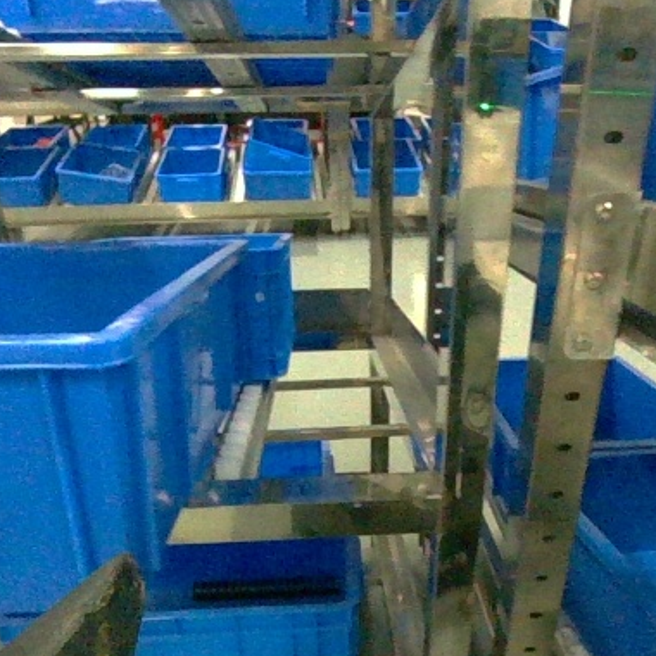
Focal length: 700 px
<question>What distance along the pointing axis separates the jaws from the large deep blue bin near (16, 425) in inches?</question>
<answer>9.2 inches</answer>
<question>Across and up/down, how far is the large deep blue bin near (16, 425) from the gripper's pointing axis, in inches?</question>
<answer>left by 7.6 inches, down by 4.5 inches</answer>
